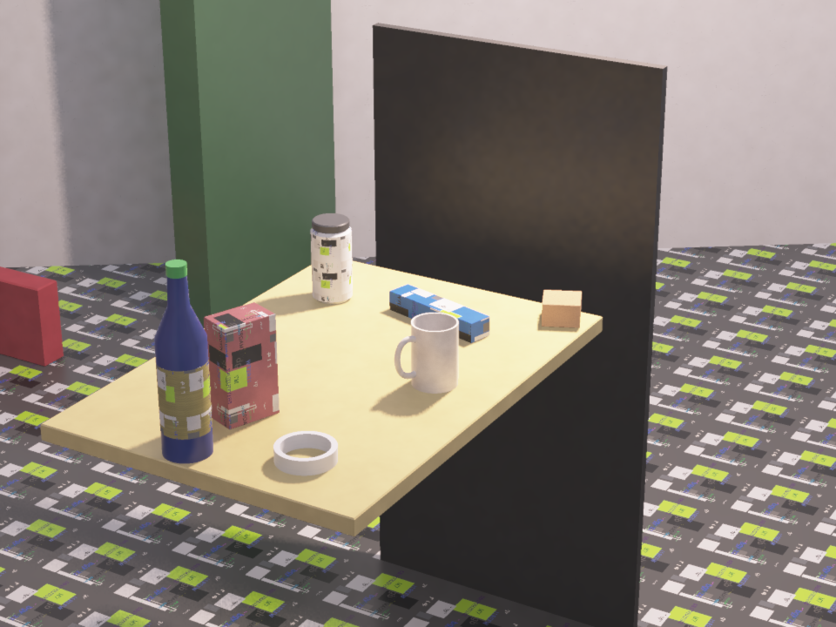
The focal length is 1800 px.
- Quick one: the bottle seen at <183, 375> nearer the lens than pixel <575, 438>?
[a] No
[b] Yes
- b
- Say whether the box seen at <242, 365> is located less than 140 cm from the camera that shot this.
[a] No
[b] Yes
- a
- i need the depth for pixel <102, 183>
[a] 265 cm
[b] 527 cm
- b
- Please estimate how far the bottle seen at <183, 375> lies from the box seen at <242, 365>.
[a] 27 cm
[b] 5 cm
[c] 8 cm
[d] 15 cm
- d
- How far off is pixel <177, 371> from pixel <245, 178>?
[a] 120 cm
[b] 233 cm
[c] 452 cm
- b
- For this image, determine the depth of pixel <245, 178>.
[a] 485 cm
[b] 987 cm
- a
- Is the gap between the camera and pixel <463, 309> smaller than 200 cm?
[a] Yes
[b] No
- b
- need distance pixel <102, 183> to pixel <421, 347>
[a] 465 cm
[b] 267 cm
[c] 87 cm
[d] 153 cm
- b
